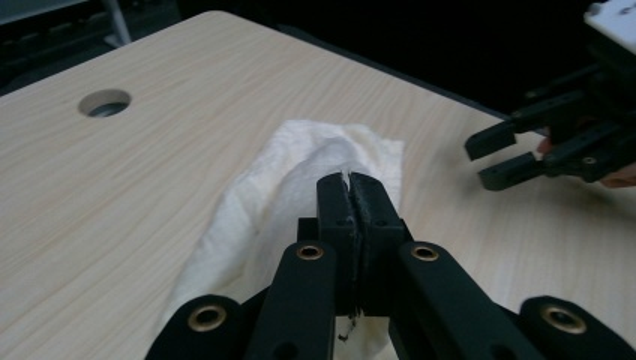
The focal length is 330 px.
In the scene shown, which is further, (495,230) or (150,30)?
(150,30)

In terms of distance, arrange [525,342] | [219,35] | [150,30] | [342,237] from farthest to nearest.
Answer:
[150,30]
[219,35]
[342,237]
[525,342]

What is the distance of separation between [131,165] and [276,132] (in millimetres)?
135

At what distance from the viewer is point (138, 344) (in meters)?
0.20

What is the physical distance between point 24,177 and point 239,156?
0.17 meters

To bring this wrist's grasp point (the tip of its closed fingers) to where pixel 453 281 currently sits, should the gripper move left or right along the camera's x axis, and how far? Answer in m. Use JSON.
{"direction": "right", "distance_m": 0.017}

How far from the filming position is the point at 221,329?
0.178 ft

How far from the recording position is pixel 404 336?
0.238 ft

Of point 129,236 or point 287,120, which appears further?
point 287,120

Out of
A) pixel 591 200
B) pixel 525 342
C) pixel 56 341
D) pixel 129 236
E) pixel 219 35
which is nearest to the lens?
pixel 525 342

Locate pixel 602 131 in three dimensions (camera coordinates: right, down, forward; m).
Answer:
(0.195, -0.034, 0.222)

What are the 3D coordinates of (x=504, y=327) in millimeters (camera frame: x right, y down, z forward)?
(30, 24, 52)

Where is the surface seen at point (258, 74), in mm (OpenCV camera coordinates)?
(-73, -131, 401)

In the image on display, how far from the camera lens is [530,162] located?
0.24 metres

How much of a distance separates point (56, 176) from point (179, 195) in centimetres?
10.6

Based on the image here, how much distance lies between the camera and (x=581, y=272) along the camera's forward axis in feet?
0.85

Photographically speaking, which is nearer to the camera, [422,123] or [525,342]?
[525,342]

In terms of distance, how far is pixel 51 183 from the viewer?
0.27 m

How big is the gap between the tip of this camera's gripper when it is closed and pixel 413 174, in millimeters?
214

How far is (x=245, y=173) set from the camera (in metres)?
0.29

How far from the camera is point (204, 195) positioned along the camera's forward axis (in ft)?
0.89

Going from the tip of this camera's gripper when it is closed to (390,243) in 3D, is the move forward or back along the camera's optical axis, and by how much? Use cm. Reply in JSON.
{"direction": "back", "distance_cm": 3.3}

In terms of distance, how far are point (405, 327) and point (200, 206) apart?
225mm

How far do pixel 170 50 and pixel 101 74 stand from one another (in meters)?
0.09

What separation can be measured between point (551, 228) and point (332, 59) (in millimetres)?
318

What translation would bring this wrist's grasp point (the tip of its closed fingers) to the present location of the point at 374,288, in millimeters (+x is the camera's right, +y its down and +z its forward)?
(5, 20, -31)

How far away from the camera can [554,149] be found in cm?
23.2
